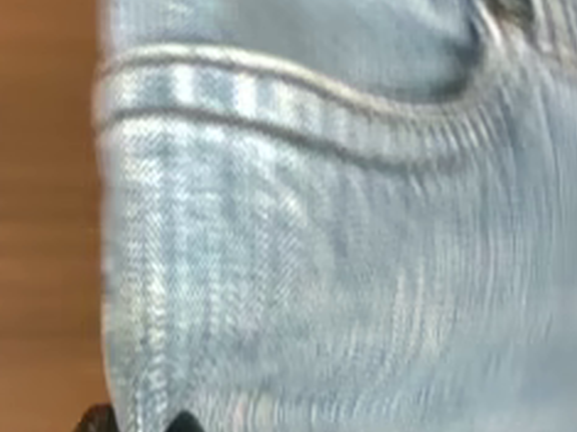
Q1. Depth of the light blue denim shorts at (430, 182) from the viewer?
(A) 61.3 cm
(B) 32.8 cm
A1. B

Q2. Give me the range from the camera to the point at (168, 45).
(A) 17.4 cm
(B) 31.2 cm
(C) 9.7 cm
A2. B

Q3. Which of the point at (553, 1) and the point at (406, 322) is at the greater distance from the camera?
(A) the point at (553, 1)
(B) the point at (406, 322)
A3. A

Q4. Depth-wise, which is further back, the point at (62, 276) or the point at (352, 227)?
(A) the point at (62, 276)
(B) the point at (352, 227)
A4. B

Q5. How far off is the point at (119, 288) from whoever took this picture?
(A) 43.2 cm
(B) 27.8 cm
(C) 67.3 cm
(D) 104.9 cm
A5. B

Q6. Check whether the distance from the camera to the point at (25, 8) exceeds 17 cm.
(A) No
(B) Yes
A6. B

